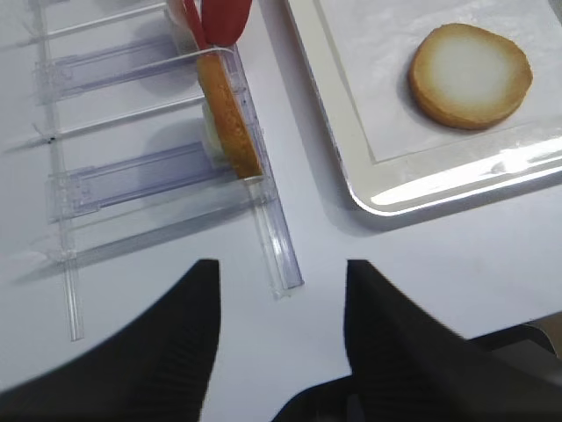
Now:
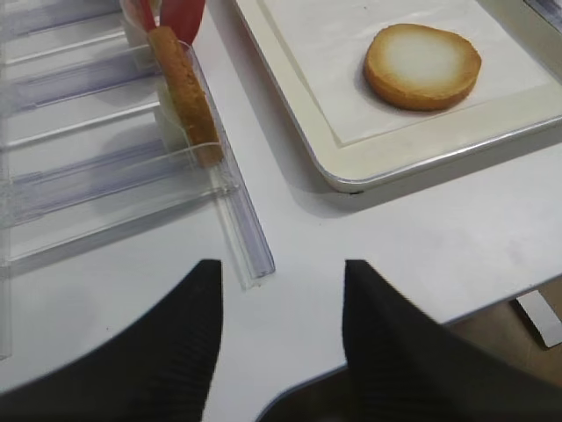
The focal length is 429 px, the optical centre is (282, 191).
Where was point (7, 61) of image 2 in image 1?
[49, 31]
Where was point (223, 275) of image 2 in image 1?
[258, 284]
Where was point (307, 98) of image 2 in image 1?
[347, 103]
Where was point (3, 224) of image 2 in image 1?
[64, 216]
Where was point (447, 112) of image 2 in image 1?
[487, 132]
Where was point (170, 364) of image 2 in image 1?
on the gripper
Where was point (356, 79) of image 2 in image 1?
[399, 84]
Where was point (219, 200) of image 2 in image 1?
[257, 209]
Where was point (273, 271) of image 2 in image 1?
[302, 283]
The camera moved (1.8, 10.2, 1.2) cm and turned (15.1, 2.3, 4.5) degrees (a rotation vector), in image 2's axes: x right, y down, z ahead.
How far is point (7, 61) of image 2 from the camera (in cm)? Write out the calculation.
Match in image 1: (49, 31)
Lens distortion: small
Corrected for the turn = (49, 31) rotated by (-15.1, -2.3, -4.5) degrees = (33, 167)
Disparity in y = 167 - 61 = 106 px
Pixels from centre = 167 - 191 = -24 px
Depth = (focal length * move down - pixels from centre * move ahead) / disparity = (429 * 10.2 - (-24) * 1.2) / 106 = (4375.8 - (-28.8)) / 106 = 4404.6 / 106 = 41.6 cm
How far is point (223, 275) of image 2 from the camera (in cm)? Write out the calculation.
Match in image 1: (258, 284)
Lens distortion: small
Corrected for the turn = (258, 284) rotated by (-15.1, -2.3, -4.5) degrees = (250, 416)
Disparity in y = 416 - 275 = 141 px
Pixels from centre = 416 - 191 = 225 px
Depth = (focal length * move down - pixels from centre * move ahead) / disparity = (429 * 10.2 - 225 * 1.2) / 141 = (4375.8 - 270) / 141 = 4105.8 / 141 = 29.1 cm
